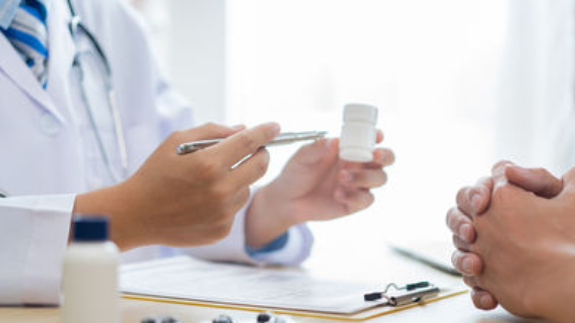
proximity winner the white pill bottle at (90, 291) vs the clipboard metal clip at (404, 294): the white pill bottle
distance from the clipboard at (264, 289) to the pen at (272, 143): 13.1 cm
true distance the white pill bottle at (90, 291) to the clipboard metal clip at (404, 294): 28.1 cm
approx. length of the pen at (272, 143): 13.4 cm
